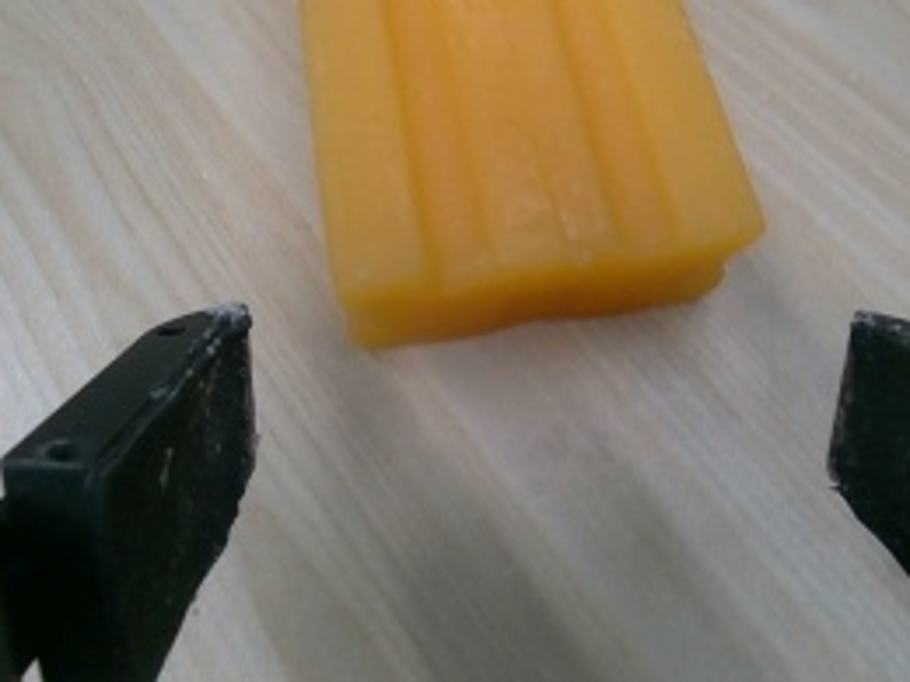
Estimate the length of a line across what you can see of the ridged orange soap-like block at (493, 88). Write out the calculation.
Real span ≈ 7.1 cm
Edge pixels: (313, 113), (705, 60)
Span in pixels = √((705 - 313)² + (113 - 60)²) = 396 px
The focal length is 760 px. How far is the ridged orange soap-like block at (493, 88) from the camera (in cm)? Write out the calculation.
Depth = focal length · real span / span in pixels = 760 · 7.1 / 396 = 13.6 cm
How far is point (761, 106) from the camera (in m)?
0.167
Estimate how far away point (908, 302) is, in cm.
15.2
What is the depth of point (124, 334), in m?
0.145
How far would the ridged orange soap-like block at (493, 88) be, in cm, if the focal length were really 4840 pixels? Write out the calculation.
Depth = focal length · real span / span in pixels = 4840 · 7.1 / 396 = 86.8 cm
